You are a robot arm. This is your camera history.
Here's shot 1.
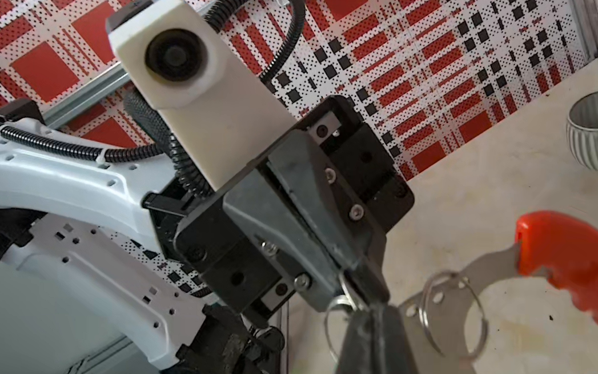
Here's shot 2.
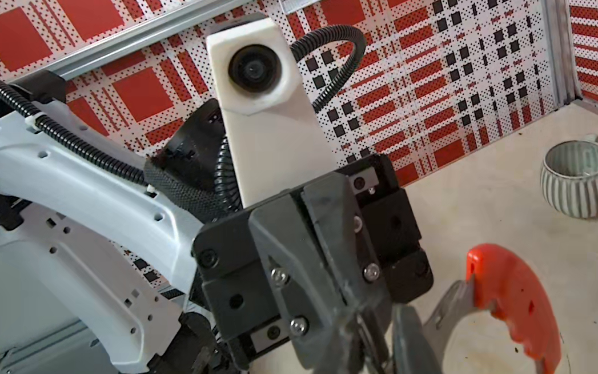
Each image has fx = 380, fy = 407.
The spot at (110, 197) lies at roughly 0.326m from the camera.
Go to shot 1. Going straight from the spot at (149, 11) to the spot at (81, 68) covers 0.619m.
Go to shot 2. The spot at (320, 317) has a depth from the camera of 0.151m.
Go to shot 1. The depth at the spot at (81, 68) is 0.685m.
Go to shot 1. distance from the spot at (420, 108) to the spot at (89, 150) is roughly 0.565m
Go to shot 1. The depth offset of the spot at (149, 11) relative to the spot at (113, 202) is -0.195m.
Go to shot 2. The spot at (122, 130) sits 0.720m from the camera.
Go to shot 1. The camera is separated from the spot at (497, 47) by 0.673m.
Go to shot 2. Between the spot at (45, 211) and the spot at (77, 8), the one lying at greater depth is the spot at (77, 8).
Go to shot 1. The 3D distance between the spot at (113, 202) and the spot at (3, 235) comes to 0.148m.
